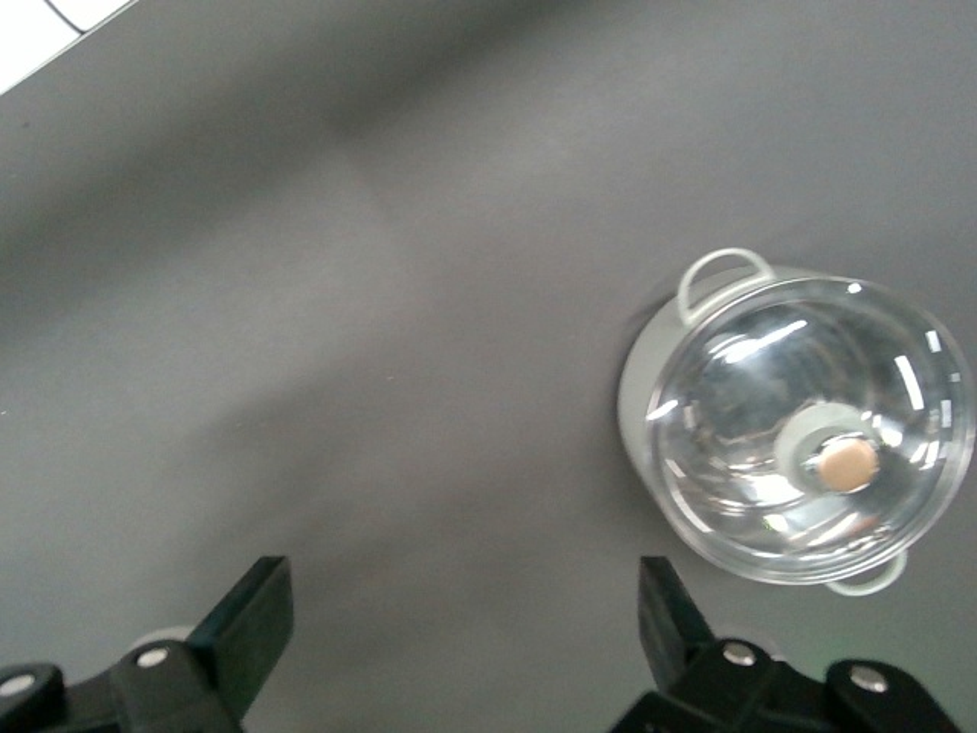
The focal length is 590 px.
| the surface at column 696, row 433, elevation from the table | 22 millimeters |
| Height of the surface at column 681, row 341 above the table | 121 millimeters |
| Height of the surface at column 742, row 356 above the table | 18 millimeters |
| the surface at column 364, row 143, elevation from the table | 0 millimeters |
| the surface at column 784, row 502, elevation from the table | 81 millimeters |
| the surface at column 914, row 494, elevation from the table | 118 millimeters |
